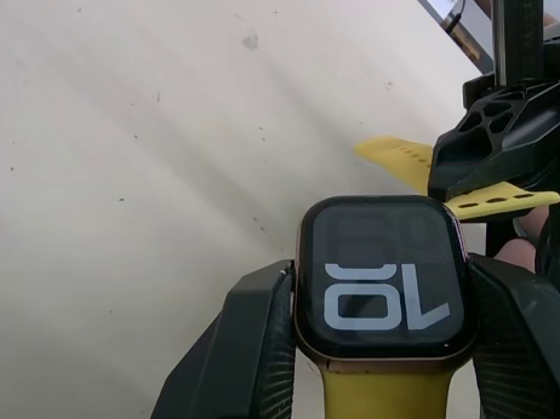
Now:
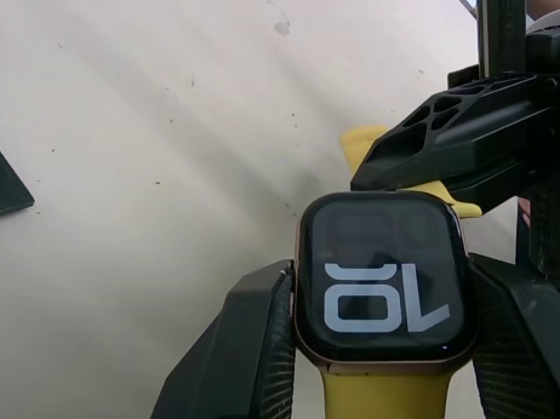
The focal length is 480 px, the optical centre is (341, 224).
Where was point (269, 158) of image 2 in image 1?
[238, 171]
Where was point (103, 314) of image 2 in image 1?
[65, 334]
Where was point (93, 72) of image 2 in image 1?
[56, 88]
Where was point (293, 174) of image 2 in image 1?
[263, 188]
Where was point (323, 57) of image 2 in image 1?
[292, 70]
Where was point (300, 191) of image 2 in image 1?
[269, 205]
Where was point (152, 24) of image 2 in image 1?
[117, 40]
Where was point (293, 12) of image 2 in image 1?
[263, 26]
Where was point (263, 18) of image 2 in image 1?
[232, 33]
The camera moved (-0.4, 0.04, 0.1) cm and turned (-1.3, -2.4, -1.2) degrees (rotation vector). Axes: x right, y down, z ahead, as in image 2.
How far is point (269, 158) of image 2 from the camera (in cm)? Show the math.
Same point in image 1: (238, 171)
Lens distortion: small
Without the rotation = (238, 171) rotated by (1.3, 2.4, 1.2) degrees = (260, 158)
Parallax in x = 260 − 269 = -9 px, too small to triangulate
Depth ≈ 20.9 cm
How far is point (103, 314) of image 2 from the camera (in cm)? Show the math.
Same point in image 1: (65, 334)
Lens distortion: small
Without the rotation = (65, 334) rotated by (1.3, 2.4, 1.2) degrees = (90, 315)
Parallax in x = 90 − 103 = -13 px
Pixels from centre = 90 − 341 = -251 px
Depth = (focal length × move right − pixels from centre × move ahead) / parallax = (480 × (-0.4) − (-251) × 0.1) / (-13) = (-192 − (-25.1)) / (-13) = -166.9 / (-13) = 12.8 cm
